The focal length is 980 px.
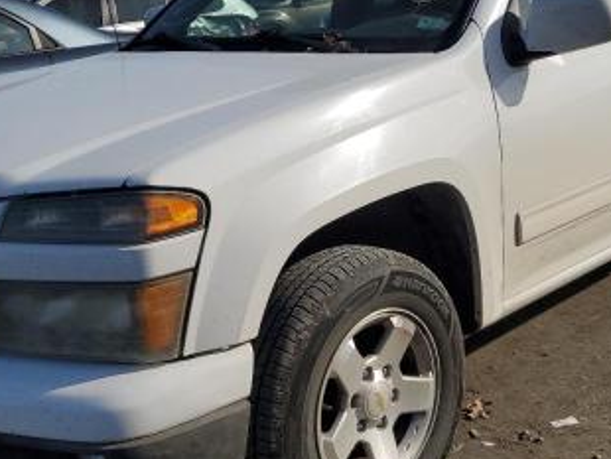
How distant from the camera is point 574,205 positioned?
3268mm

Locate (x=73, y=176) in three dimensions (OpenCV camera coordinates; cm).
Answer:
(-52, -12, 223)

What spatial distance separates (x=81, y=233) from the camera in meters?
2.20

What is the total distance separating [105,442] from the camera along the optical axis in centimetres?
213

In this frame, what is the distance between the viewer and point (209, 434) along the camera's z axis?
2.22 meters

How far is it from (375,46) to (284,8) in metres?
0.57

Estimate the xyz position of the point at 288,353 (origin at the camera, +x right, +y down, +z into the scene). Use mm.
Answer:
(-39, 295, 2352)

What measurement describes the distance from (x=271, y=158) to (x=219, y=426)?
0.63 metres

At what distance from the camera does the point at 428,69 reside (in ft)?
9.15

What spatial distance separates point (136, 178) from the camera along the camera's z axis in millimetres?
2173

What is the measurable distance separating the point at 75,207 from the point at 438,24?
1361 millimetres

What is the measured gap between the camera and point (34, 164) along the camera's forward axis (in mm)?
2306

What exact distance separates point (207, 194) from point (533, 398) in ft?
5.82

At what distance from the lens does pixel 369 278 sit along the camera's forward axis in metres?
2.52

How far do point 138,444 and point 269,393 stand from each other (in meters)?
0.35

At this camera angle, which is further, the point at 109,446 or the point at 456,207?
the point at 456,207

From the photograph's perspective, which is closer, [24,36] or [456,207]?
[456,207]

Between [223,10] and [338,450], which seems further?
[223,10]

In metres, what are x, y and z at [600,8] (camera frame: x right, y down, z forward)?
(0.87, -0.65, 2.85)

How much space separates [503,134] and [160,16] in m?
1.67

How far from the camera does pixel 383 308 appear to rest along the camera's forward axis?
259cm

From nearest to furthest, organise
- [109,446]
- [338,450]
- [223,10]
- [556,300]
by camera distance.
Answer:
[109,446] → [338,450] → [223,10] → [556,300]

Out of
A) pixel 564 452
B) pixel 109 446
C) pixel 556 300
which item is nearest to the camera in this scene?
pixel 109 446
